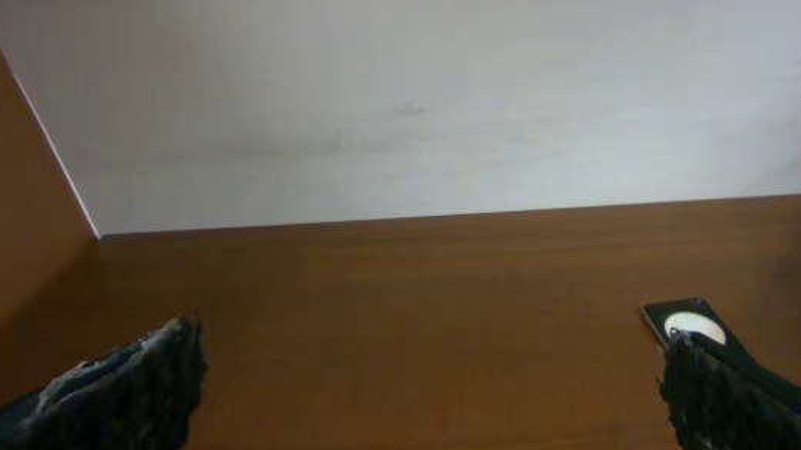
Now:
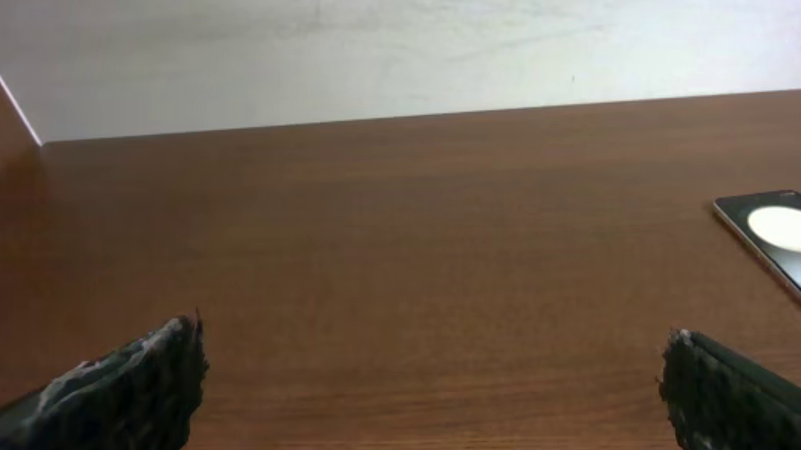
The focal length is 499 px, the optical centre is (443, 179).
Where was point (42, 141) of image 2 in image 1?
[100, 234]
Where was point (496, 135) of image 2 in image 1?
[481, 238]
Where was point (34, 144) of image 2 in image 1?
[94, 237]
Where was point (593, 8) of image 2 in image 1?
[556, 139]
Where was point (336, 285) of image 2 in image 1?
[363, 375]
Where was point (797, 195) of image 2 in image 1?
[703, 302]
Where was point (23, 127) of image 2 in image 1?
[86, 223]
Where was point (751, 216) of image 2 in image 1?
[668, 320]
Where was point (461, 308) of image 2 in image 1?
[457, 394]
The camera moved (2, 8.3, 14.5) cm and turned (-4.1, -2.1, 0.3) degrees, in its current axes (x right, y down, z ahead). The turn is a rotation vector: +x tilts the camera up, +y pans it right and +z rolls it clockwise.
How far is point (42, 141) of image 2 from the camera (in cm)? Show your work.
Same point in image 1: (100, 234)
Lens distortion: small
Corrected for the turn = (100, 234) rotated by (4.1, 2.1, -0.3) degrees = (128, 199)
Shift in x = 128 - 42 = 86 px
Pixels from centre = 128 - 443 = -315 px
Depth = (focal length × move right - pixels from centre × move ahead) / shift = (499 × 2 - (-315) × 14.5) / 86 = (998 - (-4567.5)) / 86 = 5565.5 / 86 = 64.7 cm
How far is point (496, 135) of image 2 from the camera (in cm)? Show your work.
Same point in image 1: (481, 238)
Lens distortion: small
Corrected for the turn = (481, 238) rotated by (4.1, 2.1, -0.3) degrees = (499, 202)
Shift in y = 202 - 135 = 67 px
Pixels from centre = 202 - 179 = 23 px
Depth = (focal length × move down - pixels from centre × move ahead) / shift = (499 × 8.3 - 23 × 14.5) / 67 = (4141.7 - 333.5) / 67 = 3808.2 / 67 = 56.8 cm
